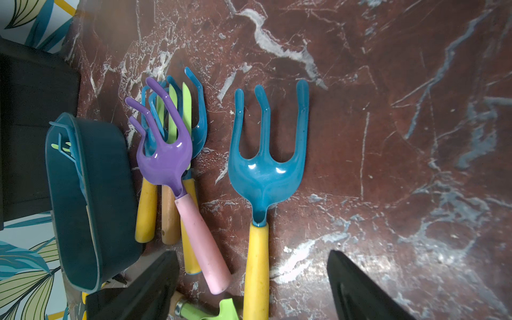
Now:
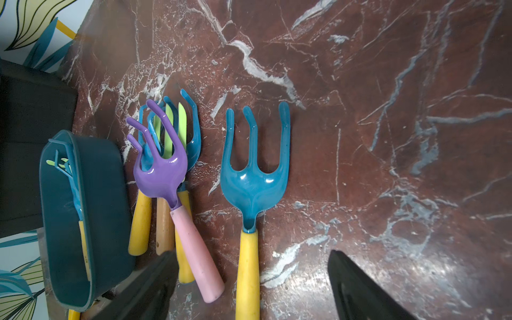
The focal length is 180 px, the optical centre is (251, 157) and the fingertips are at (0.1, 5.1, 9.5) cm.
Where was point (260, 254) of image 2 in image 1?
[271, 248]
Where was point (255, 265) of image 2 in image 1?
[264, 260]
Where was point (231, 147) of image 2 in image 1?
[240, 133]
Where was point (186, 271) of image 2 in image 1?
[192, 261]
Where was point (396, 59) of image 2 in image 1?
[448, 25]
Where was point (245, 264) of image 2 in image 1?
[254, 259]
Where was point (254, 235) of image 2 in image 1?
[264, 229]
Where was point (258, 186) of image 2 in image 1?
[270, 177]
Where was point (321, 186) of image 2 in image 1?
[342, 178]
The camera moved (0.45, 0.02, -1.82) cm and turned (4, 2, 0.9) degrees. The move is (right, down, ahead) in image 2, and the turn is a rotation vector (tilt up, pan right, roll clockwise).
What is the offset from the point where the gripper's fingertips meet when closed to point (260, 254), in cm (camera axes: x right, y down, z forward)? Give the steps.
In image 1: (271, 248)
Lens distortion: small
With the camera's turn undone = (271, 248) rotated by (-4, -2, -0.9) degrees = (267, 264)
Parallax in y = 264 - 254 = 10 px
Pixels from centre = 264 - 157 = 107 px
Depth = (focal length * move down - pixels from centre * move ahead) / parallax = (180 * 0.02 - 107 * (-1.82)) / 10 = (3.6 - (-194.74)) / 10 = 198.34 / 10 = 19.8 cm
Right of the camera ~ 1.1 cm
Down from the camera ~ 9.9 cm
Offset = (right, down, depth) - fingertips = (1.1, 9.9, 19.8) - (0.1, 5.1, 9.5) = (1.0, 4.8, 10.3) cm
Between the fingers? no
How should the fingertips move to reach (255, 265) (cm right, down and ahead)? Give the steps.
In image 1: (264, 260)
Lens distortion: small
With the camera's turn undone = (264, 260) rotated by (-4, -2, -0.9) degrees = (260, 277)
Parallax in y = 277 - 265 = 12 px
Pixels from centre = 277 - 157 = 120 px
Depth = (focal length * move down - pixels from centre * move ahead) / parallax = (180 * 0.02 - 120 * (-1.82)) / 12 = (3.6 - (-218.4)) / 12 = 222 / 12 = 18.5 cm
Right of the camera ~ 0.4 cm
Down from the camera ~ 10.4 cm
Offset = (right, down, depth) - fingertips = (0.4, 10.4, 18.5) - (0.1, 5.1, 9.5) = (0.3, 5.3, 9.0) cm
Between the fingers? no
